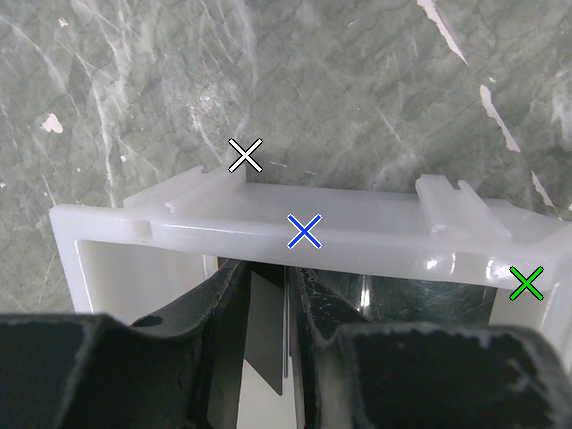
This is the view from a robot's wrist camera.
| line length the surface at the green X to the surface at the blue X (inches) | 2.1 |
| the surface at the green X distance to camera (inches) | 3.2 |
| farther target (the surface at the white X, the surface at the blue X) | surface at the white X |
